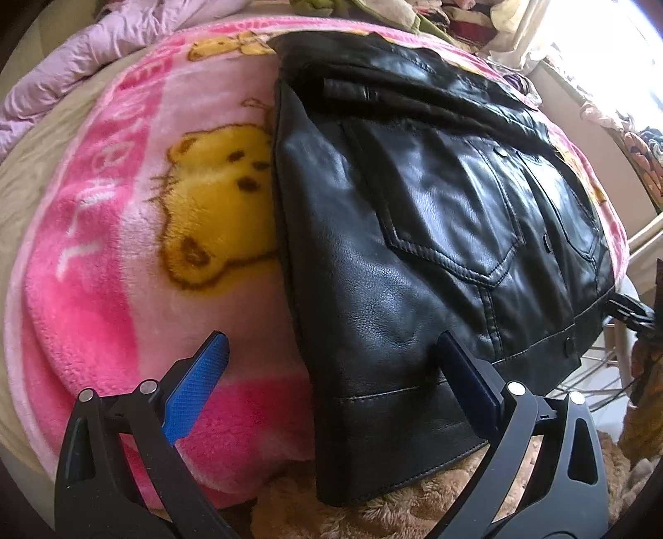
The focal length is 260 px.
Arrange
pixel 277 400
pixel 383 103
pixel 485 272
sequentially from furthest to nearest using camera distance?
1. pixel 383 103
2. pixel 485 272
3. pixel 277 400

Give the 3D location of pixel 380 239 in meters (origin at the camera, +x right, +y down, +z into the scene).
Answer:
(0.025, -0.012, 0.127)

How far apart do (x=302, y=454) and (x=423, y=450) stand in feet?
0.17

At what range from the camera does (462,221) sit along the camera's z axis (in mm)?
146

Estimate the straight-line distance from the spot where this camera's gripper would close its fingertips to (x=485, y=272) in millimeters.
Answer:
98

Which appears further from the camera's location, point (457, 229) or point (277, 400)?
point (457, 229)

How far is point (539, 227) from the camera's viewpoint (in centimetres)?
17.4

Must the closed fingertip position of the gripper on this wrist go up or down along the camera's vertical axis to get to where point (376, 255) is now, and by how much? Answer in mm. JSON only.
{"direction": "up", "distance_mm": 39}

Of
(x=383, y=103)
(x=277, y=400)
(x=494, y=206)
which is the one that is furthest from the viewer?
(x=383, y=103)

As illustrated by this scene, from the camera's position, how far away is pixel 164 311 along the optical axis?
4.10 inches

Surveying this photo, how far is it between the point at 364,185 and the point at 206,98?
0.620ft

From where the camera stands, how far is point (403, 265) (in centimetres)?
12.2

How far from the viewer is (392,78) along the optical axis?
7.61 inches

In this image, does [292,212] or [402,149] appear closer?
[292,212]

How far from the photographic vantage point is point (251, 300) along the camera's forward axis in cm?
11.5

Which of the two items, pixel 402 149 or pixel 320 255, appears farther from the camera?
pixel 402 149

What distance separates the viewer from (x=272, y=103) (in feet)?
0.65

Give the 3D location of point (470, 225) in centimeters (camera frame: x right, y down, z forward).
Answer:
(9.1, -2.4, 14.7)

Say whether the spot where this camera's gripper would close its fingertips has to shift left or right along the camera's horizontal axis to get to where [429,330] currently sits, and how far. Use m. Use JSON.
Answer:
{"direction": "right", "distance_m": 0.046}

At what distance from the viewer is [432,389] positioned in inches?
3.74

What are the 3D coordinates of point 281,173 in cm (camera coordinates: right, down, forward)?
(-2.6, -4.8, 12.8)

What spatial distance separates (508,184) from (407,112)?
0.12 m

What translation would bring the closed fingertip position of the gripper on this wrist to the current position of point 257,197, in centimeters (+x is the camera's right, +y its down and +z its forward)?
(-4.1, -7.2, 0.6)

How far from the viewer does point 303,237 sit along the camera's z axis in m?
0.11

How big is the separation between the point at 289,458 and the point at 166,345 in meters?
0.08

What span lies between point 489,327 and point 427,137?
0.522 feet
